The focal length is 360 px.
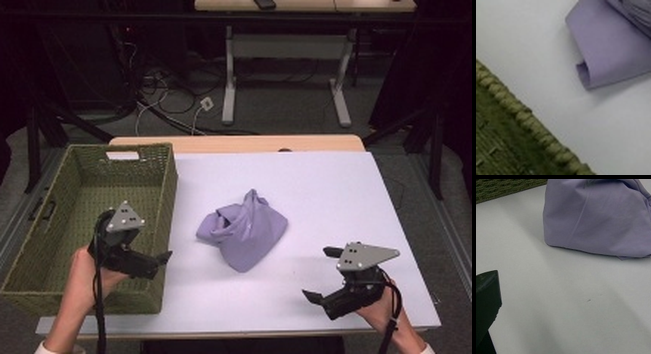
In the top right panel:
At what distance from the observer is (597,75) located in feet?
0.830

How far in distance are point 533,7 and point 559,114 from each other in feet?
0.358

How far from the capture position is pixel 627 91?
265mm

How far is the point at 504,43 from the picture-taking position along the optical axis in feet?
0.993

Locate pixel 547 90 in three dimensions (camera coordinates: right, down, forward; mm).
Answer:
(-11, 2, 274)

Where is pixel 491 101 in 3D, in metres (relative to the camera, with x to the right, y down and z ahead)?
(-0.030, 0.006, 0.155)

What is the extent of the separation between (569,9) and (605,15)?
0.172ft

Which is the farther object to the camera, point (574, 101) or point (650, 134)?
point (574, 101)

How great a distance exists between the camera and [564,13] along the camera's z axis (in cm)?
31.2

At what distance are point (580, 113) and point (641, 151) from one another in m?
0.052

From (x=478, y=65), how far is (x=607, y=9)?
0.152 meters

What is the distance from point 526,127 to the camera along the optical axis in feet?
0.425

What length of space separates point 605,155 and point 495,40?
5.40 inches

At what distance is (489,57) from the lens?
0.298 meters

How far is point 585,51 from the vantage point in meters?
0.258

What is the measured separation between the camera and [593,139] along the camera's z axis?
24.8 centimetres

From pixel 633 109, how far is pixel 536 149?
0.126 meters

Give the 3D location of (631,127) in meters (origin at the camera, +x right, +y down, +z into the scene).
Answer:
(0.048, 0.029, 0.248)

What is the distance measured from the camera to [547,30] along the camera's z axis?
1.001 ft
